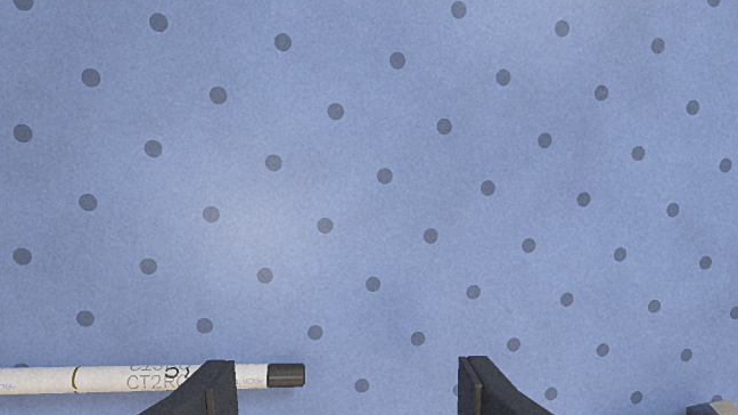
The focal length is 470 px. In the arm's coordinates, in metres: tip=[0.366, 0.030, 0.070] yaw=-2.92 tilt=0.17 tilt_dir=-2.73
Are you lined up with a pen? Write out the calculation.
Pen: pixel (108, 379)
Going straight down, the gripper lands at: (336, 357)
Error right in the picture ≈ -0.084 m
Error up in the picture ≈ 0.001 m
Picture right, in the arm's axes = (cos(yaw), sin(yaw)) = (cos(-2.92), sin(-2.92)) = (-0.976, -0.220)
Picture up, in the arm's axes = (-sin(yaw), cos(yaw)) = (0.220, -0.976)
Move = error right * picture right + error up * picture up = -0.084 * (-0.976, -0.220) + 0.001 * (0.220, -0.976) = (0.082, 0.018) m
Goal = tip + move = (0.366, 0.030) + (0.082, 0.018) = (0.448, 0.048) m
Distance to move = sqrt(0.082^2 + 0.018^2) = 0.084 m
Lined up (within 0.02 m)? 0.084 >= 0.02, so no
